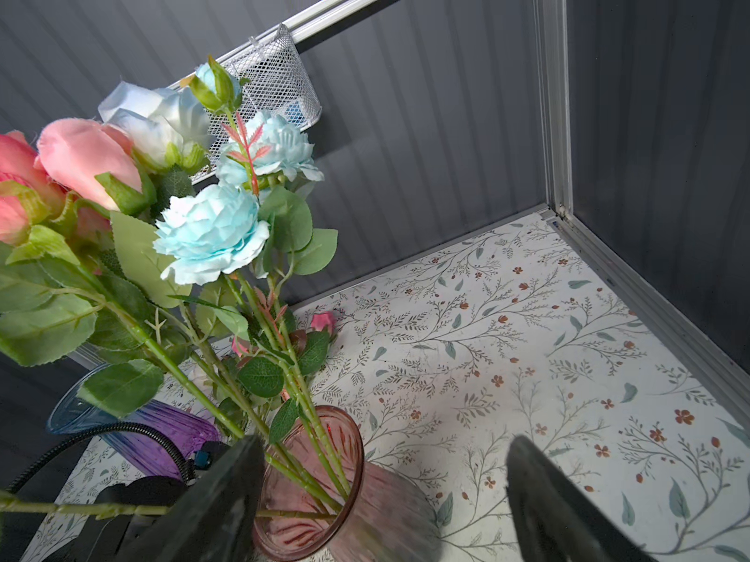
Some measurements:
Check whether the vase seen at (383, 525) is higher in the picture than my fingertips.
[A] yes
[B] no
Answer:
[B]
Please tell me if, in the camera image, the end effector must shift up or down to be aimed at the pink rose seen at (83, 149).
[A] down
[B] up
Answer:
[B]
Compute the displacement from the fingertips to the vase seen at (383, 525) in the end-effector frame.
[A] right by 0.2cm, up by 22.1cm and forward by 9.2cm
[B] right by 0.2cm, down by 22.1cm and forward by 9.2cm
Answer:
[B]
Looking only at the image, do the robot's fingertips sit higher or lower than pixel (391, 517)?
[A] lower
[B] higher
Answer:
[B]
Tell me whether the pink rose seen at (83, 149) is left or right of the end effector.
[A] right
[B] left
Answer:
[B]
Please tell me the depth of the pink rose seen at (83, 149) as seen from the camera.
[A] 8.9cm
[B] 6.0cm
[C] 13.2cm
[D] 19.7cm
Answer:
[D]
